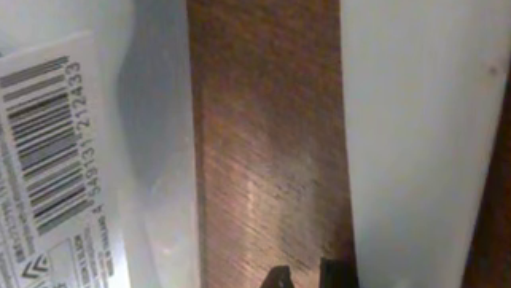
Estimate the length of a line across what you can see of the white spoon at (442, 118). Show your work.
True size ~ 2.1 cm
Edges: (344, 110), (496, 123)
Size in pixels = sqrt((496 - 344)**2 + (123 - 110)**2) = 153 px
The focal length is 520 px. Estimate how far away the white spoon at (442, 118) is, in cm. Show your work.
Depth = focal length * true size / size in pixels = 520 * 2.1 / 153 = 7.1 cm
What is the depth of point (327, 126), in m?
0.086
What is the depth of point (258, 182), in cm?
10.2
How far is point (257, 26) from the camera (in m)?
0.088
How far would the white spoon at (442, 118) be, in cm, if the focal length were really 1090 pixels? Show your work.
Depth = focal length * true size / size in pixels = 1090 * 2.1 / 153 = 15.0 cm
